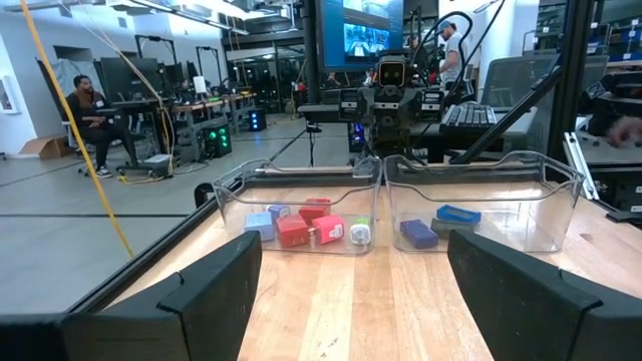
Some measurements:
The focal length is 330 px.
Distance of the spot at (218, 94) from the lens in feet? Just the number. 18.0
Which is the closer of the two, the spot at (74, 232) or the spot at (587, 175)? spot at (587, 175)
How far away does the spot at (441, 219) sit from the point where this was shot in feet? Just the number. 1.4
what depth is the spot at (149, 237) at
Use feet. Just the number. 8.4
From this vantage point, how far off is the spot at (92, 114) in feet? Just the number. 13.4
